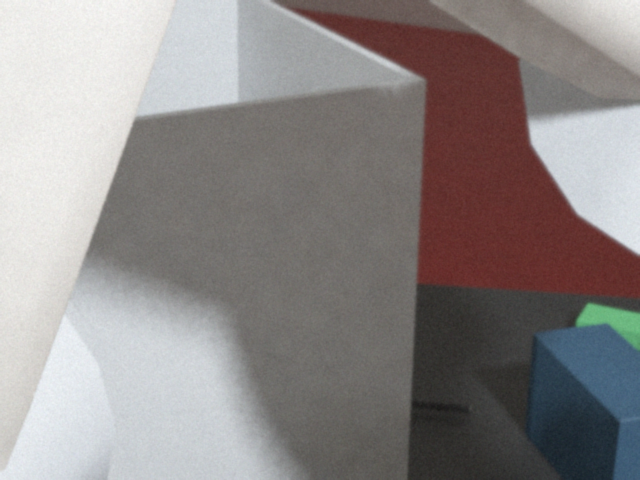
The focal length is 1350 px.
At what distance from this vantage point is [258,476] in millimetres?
639

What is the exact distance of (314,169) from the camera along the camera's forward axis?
591 mm

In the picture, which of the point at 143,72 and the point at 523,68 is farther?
the point at 523,68

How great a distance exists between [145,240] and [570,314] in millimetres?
398

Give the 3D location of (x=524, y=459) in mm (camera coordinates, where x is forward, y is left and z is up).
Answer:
(721, -109, -117)

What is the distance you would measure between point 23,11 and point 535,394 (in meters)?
0.491

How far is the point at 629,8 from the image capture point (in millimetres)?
334

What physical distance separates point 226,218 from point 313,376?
0.098 meters

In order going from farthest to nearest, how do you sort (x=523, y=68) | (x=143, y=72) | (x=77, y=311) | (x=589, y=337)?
(x=589, y=337) → (x=77, y=311) → (x=523, y=68) → (x=143, y=72)

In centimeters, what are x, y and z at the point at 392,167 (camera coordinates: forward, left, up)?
(61.0, -3.3, 3.3)

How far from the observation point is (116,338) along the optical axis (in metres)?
0.576

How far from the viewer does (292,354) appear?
0.622 meters

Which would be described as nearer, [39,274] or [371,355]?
[39,274]

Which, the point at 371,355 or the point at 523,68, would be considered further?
the point at 371,355

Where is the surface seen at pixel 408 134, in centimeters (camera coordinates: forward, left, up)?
(60.7, -4.0, 4.8)

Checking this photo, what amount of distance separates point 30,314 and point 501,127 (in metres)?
3.210

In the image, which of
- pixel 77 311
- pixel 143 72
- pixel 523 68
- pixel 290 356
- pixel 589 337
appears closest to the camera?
pixel 143 72

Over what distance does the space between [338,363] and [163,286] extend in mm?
104

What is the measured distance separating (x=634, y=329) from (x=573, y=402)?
6.31 inches

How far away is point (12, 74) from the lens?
0.968 ft

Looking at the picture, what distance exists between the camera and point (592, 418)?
664 mm

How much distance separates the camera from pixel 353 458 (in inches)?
26.11

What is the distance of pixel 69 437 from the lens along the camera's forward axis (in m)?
0.423
